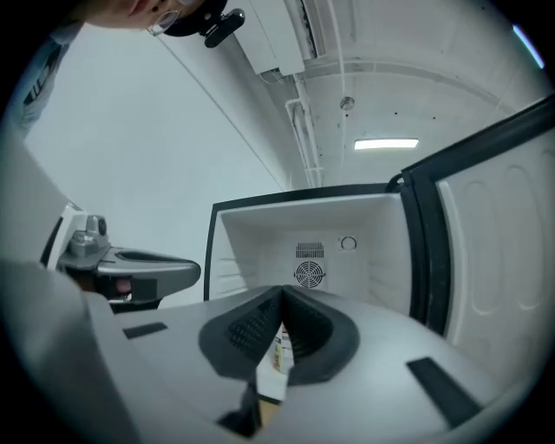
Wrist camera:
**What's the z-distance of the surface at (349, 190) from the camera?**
21.9 cm

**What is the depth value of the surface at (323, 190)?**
23.7 cm

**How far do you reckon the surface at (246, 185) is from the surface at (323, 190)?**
117.0 cm

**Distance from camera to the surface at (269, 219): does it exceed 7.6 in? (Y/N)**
Y

